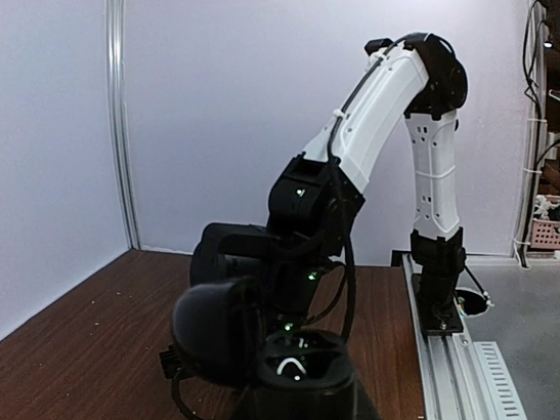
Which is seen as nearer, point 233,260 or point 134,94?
point 233,260

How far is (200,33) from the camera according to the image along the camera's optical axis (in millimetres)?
752

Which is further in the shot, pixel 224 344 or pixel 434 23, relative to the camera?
pixel 434 23

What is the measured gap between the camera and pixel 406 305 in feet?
1.874

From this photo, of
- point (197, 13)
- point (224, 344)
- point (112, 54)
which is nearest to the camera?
point (224, 344)

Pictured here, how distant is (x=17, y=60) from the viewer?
1.732ft

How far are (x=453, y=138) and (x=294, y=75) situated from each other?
412 mm

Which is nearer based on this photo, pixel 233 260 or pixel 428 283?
pixel 233 260

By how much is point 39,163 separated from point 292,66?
59.7 cm

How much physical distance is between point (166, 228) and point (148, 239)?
0.250 ft

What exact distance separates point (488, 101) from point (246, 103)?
54.7cm

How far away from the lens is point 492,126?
63.7cm

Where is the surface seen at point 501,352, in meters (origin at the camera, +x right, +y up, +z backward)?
(0.326, -0.213, -0.408)

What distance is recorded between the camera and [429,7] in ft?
1.986

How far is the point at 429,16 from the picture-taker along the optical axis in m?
0.612

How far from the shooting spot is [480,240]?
707 mm

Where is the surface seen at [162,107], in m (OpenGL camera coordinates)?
(-0.304, 0.263, -0.826)

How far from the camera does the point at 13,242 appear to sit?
553mm

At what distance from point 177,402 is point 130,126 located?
73.2 centimetres

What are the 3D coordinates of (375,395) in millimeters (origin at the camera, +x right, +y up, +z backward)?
(117, -233, -377)

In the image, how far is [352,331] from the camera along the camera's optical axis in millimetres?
518

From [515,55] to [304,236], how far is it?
0.669 meters

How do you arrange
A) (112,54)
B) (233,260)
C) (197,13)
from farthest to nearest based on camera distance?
(112,54) > (197,13) > (233,260)
